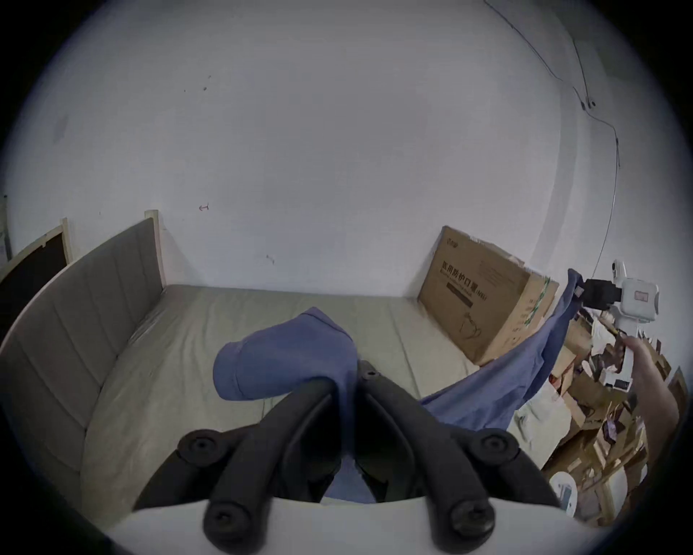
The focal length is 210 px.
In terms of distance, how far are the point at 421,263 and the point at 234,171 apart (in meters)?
1.10

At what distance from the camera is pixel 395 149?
0.82m

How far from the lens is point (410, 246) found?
3.636 ft

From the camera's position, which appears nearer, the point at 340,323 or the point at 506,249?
the point at 340,323

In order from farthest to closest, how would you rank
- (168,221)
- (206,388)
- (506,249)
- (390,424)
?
(506,249) > (168,221) > (206,388) > (390,424)

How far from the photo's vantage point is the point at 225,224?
797 mm

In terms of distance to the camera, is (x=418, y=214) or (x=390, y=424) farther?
(x=418, y=214)

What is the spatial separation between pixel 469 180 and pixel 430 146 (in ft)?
1.09

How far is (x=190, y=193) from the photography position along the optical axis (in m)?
0.68

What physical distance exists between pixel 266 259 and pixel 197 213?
1.314 feet

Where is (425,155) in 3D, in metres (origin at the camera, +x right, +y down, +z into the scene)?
(0.393, -0.616, 0.867)

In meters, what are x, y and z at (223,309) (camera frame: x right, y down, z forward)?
(-0.533, 0.133, 0.784)

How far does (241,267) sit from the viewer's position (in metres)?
0.91

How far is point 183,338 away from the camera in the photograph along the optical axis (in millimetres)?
577

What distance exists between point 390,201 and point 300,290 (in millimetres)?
647

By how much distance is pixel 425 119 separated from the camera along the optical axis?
0.76 meters

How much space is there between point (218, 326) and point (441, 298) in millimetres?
1128

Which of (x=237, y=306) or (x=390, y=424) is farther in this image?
(x=237, y=306)

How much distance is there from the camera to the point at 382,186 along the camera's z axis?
905 millimetres

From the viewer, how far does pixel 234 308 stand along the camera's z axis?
80.4cm

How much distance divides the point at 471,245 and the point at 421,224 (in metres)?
0.30

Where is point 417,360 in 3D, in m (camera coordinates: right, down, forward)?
(0.290, 0.337, 0.775)

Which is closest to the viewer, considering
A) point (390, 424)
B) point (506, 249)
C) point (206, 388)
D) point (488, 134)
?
point (390, 424)
